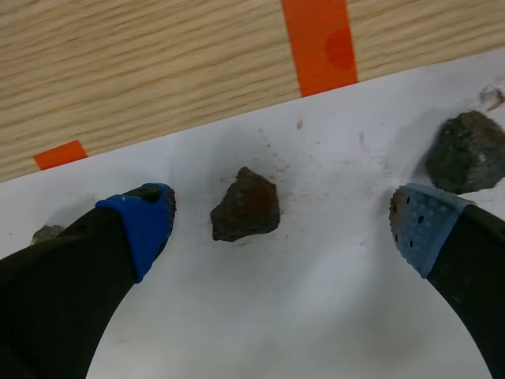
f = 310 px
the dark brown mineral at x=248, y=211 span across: 22 mm
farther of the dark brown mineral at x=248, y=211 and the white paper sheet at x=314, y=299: The white paper sheet
